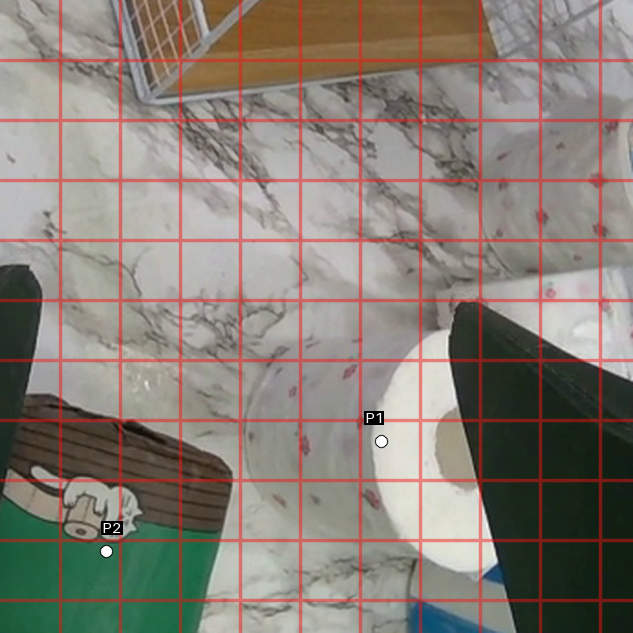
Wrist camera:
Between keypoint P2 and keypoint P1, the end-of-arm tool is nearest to keypoint P2.
